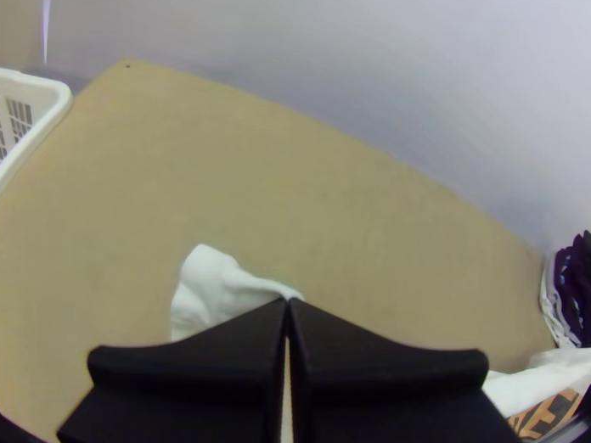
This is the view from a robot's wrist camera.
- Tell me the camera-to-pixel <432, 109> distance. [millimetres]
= 504
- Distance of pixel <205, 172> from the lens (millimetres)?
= 294
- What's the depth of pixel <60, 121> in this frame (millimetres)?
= 251
